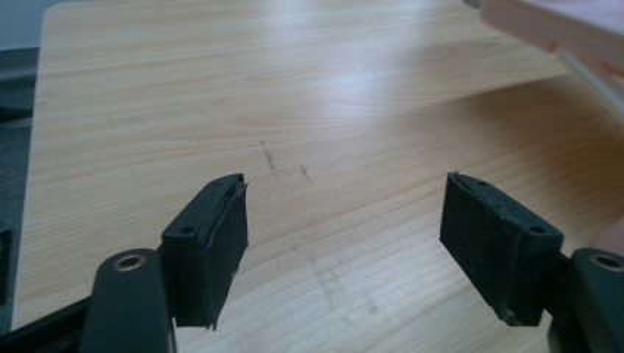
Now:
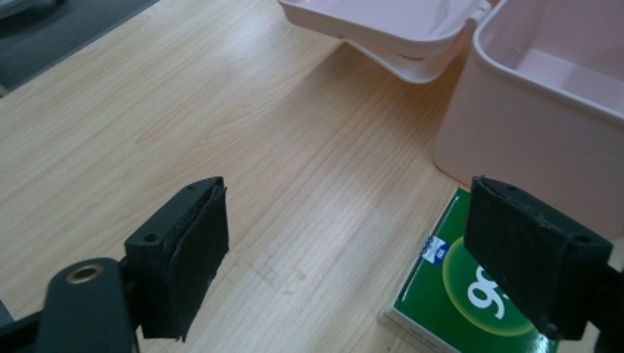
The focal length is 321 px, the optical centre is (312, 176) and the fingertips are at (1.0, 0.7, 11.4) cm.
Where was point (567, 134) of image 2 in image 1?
out of view
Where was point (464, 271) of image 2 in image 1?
out of view
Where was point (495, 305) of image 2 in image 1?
out of view
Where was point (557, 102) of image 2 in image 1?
out of view
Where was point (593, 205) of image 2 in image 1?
out of view
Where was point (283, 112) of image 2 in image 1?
[411, 121]
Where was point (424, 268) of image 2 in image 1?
out of view
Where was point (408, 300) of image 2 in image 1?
out of view
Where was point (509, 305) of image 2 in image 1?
out of view
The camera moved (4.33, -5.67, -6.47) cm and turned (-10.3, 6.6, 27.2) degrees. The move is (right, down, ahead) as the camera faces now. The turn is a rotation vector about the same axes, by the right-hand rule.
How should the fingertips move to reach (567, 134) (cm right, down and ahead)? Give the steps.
Same point in image 1: out of view, so can't triangulate
Estimated depth ≈ 18.9 cm
Right of the camera ≈ 15.2 cm
Down from the camera ≈ -2.5 cm
From the fingertips = (right, down, depth) - fingertips = (15.2, -2.5, 18.9) - (1.0, 0.7, 11.4) = (14.2, -3.2, 7.5) cm
Between the fingers? no
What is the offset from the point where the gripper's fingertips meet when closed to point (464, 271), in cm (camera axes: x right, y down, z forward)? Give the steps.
Same point in image 1: out of view, so can't triangulate
Estimated depth ≈ 17.4 cm
Right of the camera = (x - centre x) · depth / focal length = (464 - 312) · 17.4 / 321 = 8.2 cm
Down from the camera = (y - centre y) · depth / focal length = (271 - 176) · 17.4 / 321 = 5.1 cm
From the fingertips = (right, down, depth) - fingertips = (8.2, 5.1, 17.4) - (1.0, 0.7, 11.4) = (7.2, 4.4, 6.0) cm
Between the fingers? no
